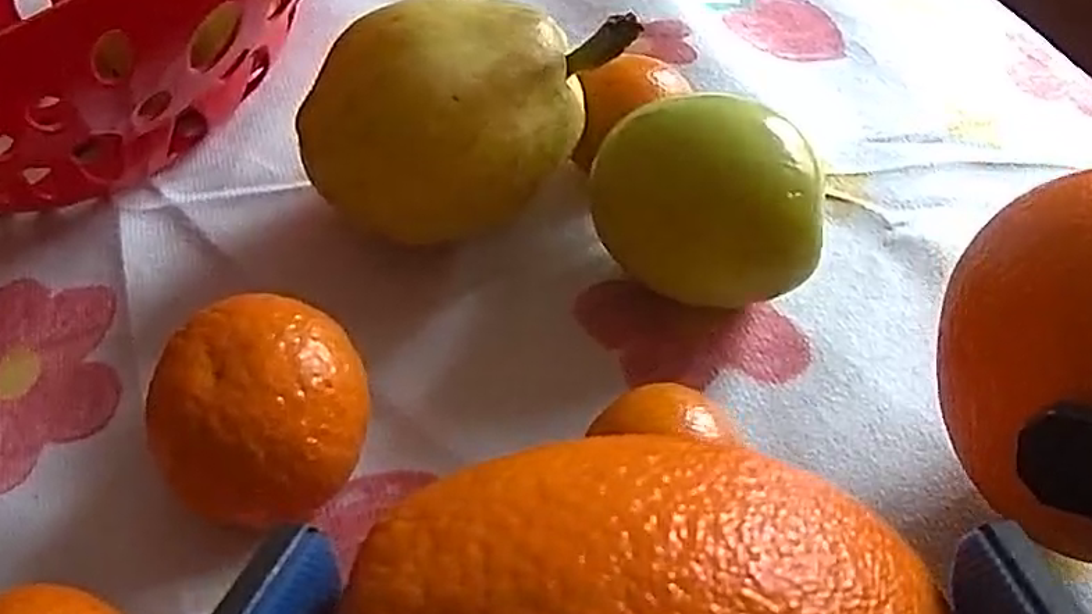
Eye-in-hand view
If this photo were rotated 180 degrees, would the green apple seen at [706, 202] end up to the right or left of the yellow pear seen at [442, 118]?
left

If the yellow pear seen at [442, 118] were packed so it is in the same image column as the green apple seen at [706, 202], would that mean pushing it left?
no

